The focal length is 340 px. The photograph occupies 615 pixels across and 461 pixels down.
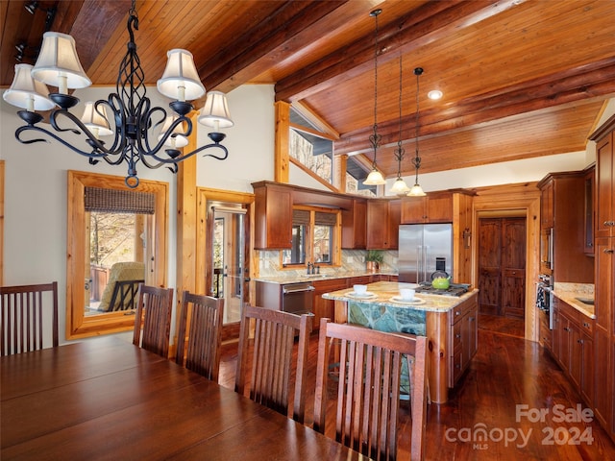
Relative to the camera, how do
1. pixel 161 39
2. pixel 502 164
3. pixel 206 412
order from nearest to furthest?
pixel 206 412
pixel 161 39
pixel 502 164

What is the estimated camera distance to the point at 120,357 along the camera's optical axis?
1981mm

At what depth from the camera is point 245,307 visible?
178cm

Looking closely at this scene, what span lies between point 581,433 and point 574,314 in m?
1.10

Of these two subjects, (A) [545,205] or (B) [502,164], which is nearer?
(A) [545,205]

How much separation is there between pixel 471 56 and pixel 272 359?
4133mm

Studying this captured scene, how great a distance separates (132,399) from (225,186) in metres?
3.38

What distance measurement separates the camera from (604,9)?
10.3 feet

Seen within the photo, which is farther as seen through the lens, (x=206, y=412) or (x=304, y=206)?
(x=304, y=206)

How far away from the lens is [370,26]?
3742 millimetres

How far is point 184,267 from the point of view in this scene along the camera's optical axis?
4031 millimetres

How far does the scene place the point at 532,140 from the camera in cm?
519

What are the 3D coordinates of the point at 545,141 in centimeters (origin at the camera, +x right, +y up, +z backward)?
(354, 132, -510)

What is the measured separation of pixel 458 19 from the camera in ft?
9.95

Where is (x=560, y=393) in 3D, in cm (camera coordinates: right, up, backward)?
(236, -152, -320)

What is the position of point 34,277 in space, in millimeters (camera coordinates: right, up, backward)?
(-2476, -422, -3104)

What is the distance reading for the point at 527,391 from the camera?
325cm

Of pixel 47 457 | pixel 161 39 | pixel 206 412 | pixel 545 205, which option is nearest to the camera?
pixel 47 457

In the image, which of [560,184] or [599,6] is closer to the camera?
[599,6]

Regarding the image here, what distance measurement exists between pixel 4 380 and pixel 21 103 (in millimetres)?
1451

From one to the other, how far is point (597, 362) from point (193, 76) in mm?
3425

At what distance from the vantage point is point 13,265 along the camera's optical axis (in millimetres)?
2992

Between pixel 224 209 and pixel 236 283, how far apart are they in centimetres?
104
